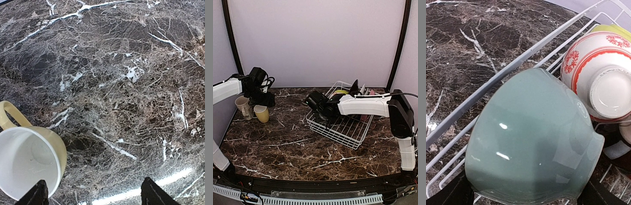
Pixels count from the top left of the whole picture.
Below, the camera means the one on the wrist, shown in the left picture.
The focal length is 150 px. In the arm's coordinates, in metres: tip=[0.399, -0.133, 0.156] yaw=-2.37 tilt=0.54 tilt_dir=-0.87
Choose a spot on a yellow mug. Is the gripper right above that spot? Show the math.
Yellow mug: pixel (26, 164)
Where the gripper would land: (91, 152)
Error right in the picture ≈ -0.095 m
Error up in the picture ≈ -0.015 m
Picture right, in the arm's axes = (cos(yaw), sin(yaw)) = (cos(-2.37), sin(-2.37)) = (-0.717, -0.697)
Picture up, in the arm's axes = (-sin(yaw), cos(yaw)) = (0.697, -0.717)
Move = error right × picture right + error up × picture up = -0.095 × (-0.717, -0.697) + (-0.015) × (0.697, -0.717) = (0.058, 0.077) m
Goal = tip + move = (0.399, -0.133) + (0.058, 0.077) = (0.457, -0.056) m
Distance to move = √(0.058² + 0.077²) = 0.096 m
Lined up (within 0.02 m)? 0.096 ≥ 0.02, so no
